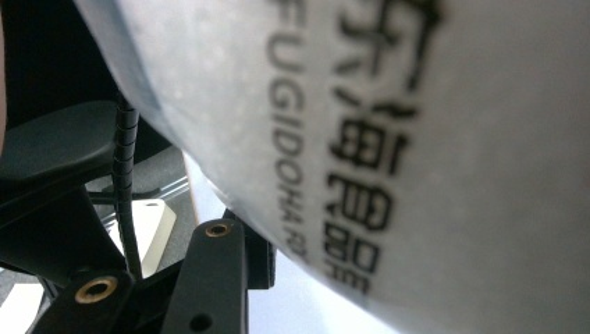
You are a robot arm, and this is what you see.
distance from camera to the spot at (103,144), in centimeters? around 21.0cm
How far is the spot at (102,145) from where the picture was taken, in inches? around 8.2in
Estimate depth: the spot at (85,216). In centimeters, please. around 27.8cm
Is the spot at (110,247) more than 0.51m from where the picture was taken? no
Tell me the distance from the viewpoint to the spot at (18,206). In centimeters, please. around 19.8cm
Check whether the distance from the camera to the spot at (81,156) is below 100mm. no
